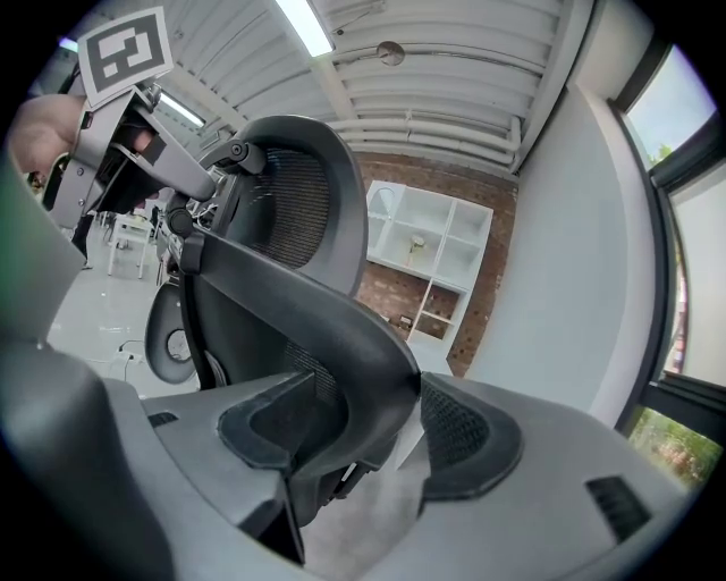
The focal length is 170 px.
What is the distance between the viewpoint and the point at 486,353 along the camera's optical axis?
1.122 meters

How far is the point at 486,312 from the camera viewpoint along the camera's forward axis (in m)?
1.309

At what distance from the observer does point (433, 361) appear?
97.8cm

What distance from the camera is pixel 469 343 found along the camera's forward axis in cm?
133.1

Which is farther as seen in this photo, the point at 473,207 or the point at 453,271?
the point at 453,271

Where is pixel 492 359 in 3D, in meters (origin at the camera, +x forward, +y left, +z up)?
(0.998, -0.899, -0.501)

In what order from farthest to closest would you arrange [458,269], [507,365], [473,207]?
[458,269] → [473,207] → [507,365]

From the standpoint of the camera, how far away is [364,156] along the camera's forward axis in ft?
5.898

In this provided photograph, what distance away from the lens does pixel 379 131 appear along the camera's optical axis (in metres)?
1.461

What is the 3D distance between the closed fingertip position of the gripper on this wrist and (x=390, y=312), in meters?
1.480

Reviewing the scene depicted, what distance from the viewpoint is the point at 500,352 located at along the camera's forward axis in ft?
3.074

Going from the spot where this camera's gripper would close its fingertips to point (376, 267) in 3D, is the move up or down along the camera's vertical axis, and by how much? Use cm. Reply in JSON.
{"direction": "up", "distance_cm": 25.2}

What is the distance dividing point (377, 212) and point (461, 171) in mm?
1080

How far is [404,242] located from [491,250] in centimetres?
81.0

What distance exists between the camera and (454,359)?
1.354 m

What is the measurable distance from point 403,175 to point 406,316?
1.471m

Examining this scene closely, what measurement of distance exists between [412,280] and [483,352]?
2.797 feet

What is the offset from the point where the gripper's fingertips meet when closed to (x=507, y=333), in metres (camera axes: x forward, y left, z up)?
(0.838, -0.966, -0.250)

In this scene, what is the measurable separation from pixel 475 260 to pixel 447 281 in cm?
28.9

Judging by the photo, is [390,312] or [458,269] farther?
[390,312]

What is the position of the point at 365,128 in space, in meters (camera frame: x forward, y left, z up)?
(1.486, -0.008, 1.745)

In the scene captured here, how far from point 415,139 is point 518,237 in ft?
4.347

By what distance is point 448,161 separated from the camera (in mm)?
1481

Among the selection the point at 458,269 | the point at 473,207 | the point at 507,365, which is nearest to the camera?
the point at 507,365

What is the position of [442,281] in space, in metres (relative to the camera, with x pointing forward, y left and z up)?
(1.168, -0.557, 0.043)

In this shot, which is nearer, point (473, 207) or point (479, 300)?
point (473, 207)
